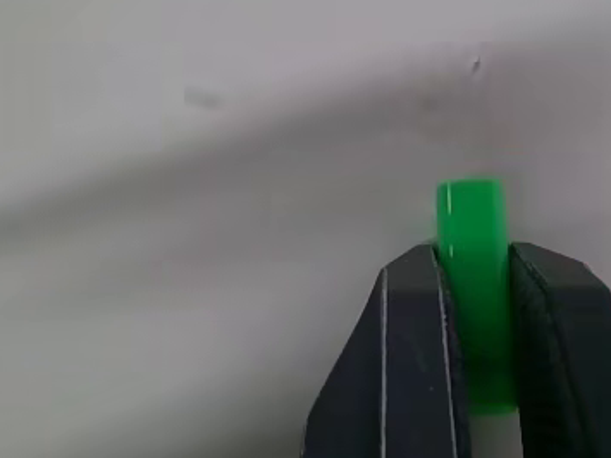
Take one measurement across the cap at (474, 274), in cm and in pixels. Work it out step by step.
True size: about 3.2 cm
Opposite edges: (470, 180), (480, 414)
Size in pixels = sqrt((480 - 470)^2 + (414 - 180)^2) = 234 px
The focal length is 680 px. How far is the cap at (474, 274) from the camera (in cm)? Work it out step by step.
Distance from the camera = focal length * true size / size in pixels = 680 * 3.2 / 234 = 9.3 cm
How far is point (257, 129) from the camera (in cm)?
11.7
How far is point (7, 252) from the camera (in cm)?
10.4
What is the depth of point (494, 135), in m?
0.12
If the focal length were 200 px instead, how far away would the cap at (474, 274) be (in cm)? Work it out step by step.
Distance from the camera = focal length * true size / size in pixels = 200 * 3.2 / 234 = 2.7 cm
